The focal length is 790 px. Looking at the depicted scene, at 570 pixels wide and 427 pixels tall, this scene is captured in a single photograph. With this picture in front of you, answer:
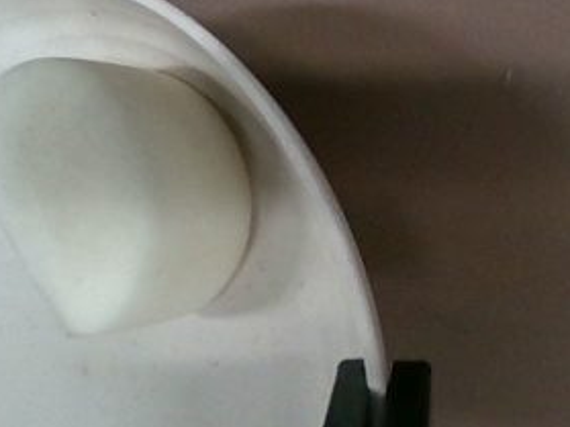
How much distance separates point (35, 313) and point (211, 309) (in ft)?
0.169

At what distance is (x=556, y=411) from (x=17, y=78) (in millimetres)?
160

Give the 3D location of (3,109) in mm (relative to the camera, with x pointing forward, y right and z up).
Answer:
(168, -55, 21)

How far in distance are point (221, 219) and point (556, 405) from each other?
0.110 metres

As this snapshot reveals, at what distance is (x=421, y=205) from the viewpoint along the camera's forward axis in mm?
222

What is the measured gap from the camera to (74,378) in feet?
0.729

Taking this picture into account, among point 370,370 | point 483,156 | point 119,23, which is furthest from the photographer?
point 483,156

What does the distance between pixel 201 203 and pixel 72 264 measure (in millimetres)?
27

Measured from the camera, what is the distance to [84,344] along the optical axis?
219mm

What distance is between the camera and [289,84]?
0.763ft

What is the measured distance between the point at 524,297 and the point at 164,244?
10.2 centimetres

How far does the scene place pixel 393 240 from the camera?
0.228 m

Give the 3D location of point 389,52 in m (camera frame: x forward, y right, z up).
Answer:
(0.217, 0.029, 0.045)

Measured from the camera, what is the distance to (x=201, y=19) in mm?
243

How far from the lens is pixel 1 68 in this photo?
0.203 metres

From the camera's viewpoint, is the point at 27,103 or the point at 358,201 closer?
the point at 27,103

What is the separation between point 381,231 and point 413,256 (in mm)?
12

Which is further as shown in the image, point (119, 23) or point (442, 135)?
point (442, 135)

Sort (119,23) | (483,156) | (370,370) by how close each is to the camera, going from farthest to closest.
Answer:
(483,156)
(119,23)
(370,370)

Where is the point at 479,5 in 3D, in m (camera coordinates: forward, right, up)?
(0.202, 0.051, 0.055)

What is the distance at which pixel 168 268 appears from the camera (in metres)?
0.169

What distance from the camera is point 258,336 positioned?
7.66 inches
